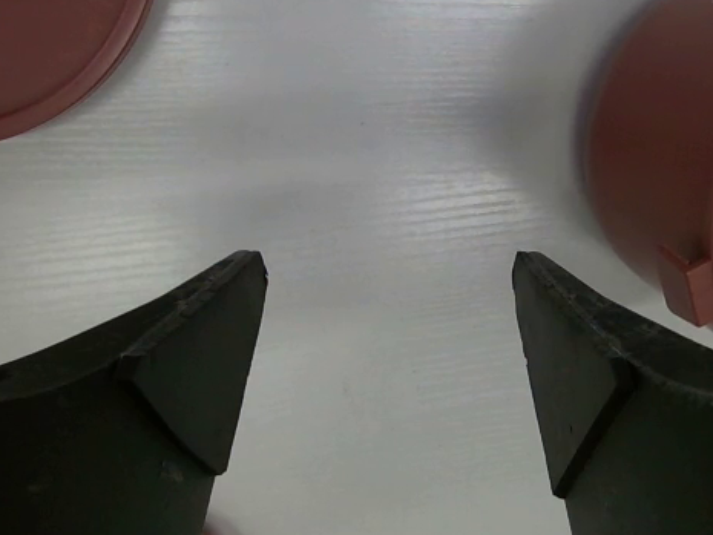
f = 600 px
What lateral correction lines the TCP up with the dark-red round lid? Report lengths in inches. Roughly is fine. left 5
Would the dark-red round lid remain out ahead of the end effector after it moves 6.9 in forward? no
